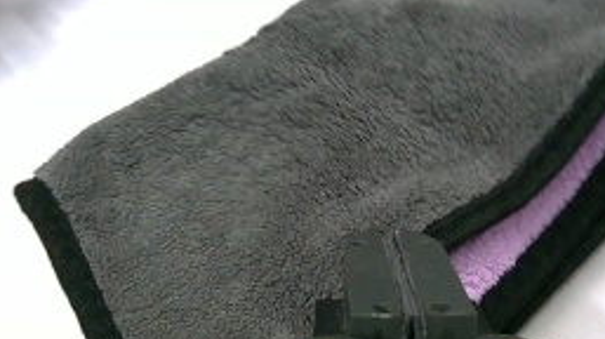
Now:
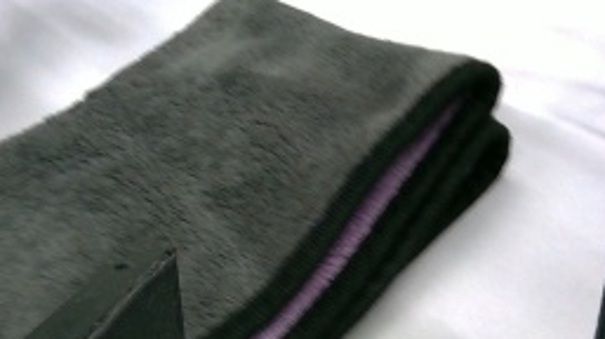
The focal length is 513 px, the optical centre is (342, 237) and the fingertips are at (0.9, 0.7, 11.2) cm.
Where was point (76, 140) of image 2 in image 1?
[266, 71]
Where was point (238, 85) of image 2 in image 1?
[428, 16]
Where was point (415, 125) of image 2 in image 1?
out of view
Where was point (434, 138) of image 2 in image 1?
out of view
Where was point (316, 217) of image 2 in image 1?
[559, 117]
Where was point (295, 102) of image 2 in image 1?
[496, 29]
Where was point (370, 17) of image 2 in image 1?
out of view
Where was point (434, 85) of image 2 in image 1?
out of view
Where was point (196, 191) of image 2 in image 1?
[407, 111]
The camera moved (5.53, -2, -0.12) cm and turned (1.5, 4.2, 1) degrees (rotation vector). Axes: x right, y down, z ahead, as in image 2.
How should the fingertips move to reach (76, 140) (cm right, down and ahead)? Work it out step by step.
In image 1: (266, 71)
Lens distortion: small
Corrected for the turn = (266, 71) rotated by (-1.5, -4.2, -1) degrees = (225, 85)
Shift in x = 225 - 76 = 149 px
Pixels from centre = 225 - 342 = -117 px
Depth = (focal length * move right - pixels from centre * move ahead) / shift = (513 * 5.53 - (-117) * (-0.12)) / 149 = (2836.89 - 14.04) / 149 = 2822.85 / 149 = 18.9 cm
Right of the camera = (x - centre x) * depth / focal length = (76 - 342) * 18.9 / 513 = -9.8 cm
Down from the camera = (y - centre y) * depth / focal length = (140 - 237) * 18.9 / 513 = -3.6 cm
From the fingertips = (right, down, depth) - fingertips = (-9.8, -3.6, 18.9) - (0.9, 0.7, 11.2) = (-10.7, -4.3, 7.7) cm
Between the fingers? no
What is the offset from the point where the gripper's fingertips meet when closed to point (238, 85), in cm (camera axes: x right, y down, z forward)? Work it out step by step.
In image 1: (428, 16)
Lens distortion: small
Corrected for the turn = (428, 16) rotated by (-1.5, -4.2, -1) degrees = (385, 33)
Shift in x = 385 - 238 = 147 px
Pixels from centre = 385 - 342 = 43 px
Depth = (focal length * move right - pixels from centre * move ahead) / shift = (513 * 5.53 - 43 * (-0.12)) / 147 = (2836.89 - (-5.16)) / 147 = 2842.05 / 147 = 19.3 cm
Right of the camera = (x - centre x) * depth / focal length = (238 - 342) * 19.3 / 513 = -3.9 cm
Down from the camera = (y - centre y) * depth / focal length = (85 - 237) * 19.3 / 513 = -5.7 cm
From the fingertips = (right, down, depth) - fingertips = (-3.9, -5.7, 19.3) - (0.9, 0.7, 11.2) = (-4.8, -6.4, 8.1) cm
Between the fingers? no
